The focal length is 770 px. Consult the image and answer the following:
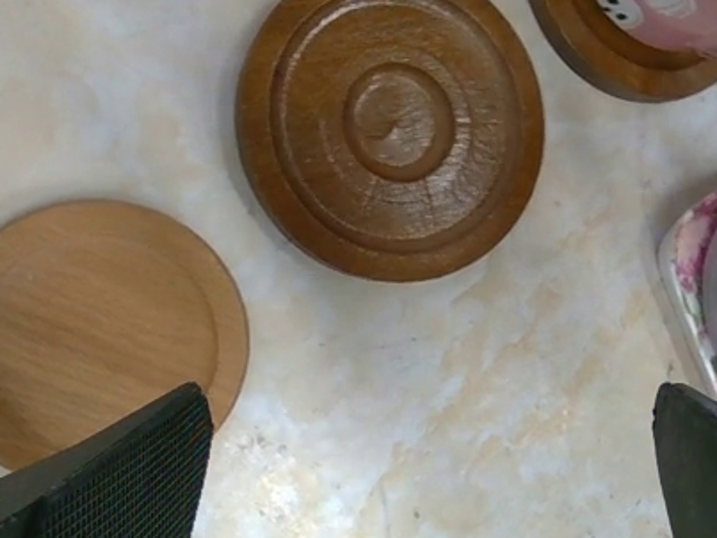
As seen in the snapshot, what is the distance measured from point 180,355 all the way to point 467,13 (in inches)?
5.99

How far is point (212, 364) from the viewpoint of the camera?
254mm

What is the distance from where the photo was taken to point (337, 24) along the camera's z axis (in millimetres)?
261

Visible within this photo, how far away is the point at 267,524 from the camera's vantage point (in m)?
0.265

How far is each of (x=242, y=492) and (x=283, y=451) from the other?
1.9cm

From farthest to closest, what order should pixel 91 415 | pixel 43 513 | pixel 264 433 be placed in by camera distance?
pixel 264 433 > pixel 91 415 > pixel 43 513

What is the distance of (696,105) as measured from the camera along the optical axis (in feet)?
1.017

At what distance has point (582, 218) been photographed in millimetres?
296

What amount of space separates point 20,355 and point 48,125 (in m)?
0.070

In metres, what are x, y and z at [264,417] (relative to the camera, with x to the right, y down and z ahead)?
(-0.032, 0.051, 0.264)

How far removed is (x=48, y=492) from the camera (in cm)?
9.3

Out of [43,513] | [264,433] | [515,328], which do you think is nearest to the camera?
[43,513]

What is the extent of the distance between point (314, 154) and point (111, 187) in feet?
0.212

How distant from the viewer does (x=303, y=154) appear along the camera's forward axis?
0.258 meters

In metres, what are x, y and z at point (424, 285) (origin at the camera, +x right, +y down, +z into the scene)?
(0.024, 0.006, 0.279)

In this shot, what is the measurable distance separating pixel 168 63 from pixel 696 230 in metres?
0.211

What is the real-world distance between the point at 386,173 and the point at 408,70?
0.120 ft

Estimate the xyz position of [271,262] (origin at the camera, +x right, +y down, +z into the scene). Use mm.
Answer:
(-29, -2, 265)

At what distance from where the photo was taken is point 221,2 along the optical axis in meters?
0.260

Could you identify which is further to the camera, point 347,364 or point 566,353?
point 566,353

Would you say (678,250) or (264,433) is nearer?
(264,433)

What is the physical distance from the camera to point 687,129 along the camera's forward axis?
30.9 centimetres

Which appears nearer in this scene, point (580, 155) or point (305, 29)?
point (305, 29)
